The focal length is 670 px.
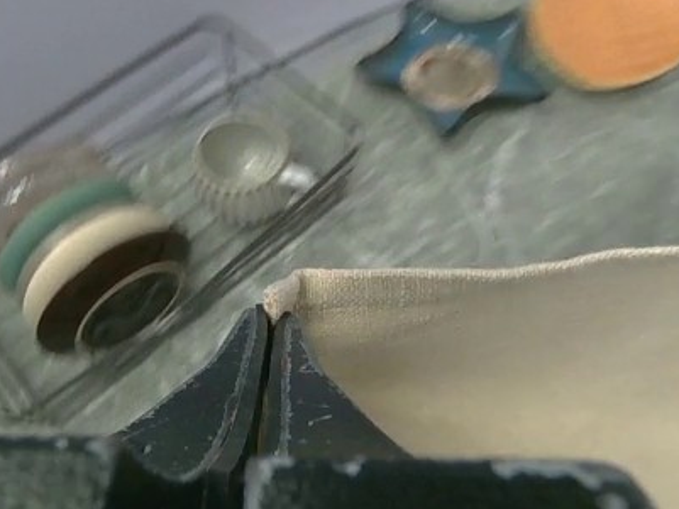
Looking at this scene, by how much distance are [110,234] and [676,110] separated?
633mm

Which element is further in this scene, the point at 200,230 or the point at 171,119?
the point at 171,119

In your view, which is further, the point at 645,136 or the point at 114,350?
the point at 645,136

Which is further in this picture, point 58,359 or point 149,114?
point 149,114

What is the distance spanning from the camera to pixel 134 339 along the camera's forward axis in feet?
1.902

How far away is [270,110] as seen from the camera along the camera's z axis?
0.785 metres

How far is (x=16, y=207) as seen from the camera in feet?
1.848

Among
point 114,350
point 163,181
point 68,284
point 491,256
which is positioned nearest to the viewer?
point 68,284

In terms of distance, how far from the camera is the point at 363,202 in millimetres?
717

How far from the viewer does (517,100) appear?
2.554 ft

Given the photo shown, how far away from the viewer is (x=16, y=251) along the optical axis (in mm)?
544

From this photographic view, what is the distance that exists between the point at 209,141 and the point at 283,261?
0.143m

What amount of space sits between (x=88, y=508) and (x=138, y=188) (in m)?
0.724

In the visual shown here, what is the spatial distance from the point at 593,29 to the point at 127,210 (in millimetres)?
607

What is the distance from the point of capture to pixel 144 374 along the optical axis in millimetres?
624

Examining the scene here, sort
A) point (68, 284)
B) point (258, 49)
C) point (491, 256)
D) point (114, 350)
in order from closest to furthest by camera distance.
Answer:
point (68, 284) < point (114, 350) < point (491, 256) < point (258, 49)

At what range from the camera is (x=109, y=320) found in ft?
1.805

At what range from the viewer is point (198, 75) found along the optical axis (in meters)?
0.750

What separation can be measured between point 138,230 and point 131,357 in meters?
0.158

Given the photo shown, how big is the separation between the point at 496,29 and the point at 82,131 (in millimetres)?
497

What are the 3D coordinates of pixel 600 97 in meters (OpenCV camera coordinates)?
(0.302, -0.183, 0.781)

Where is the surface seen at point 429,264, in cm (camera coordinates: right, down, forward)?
(9.0, 1.0, 67.6)

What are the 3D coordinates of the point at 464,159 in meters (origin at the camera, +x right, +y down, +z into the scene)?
(0.138, -0.105, 0.740)
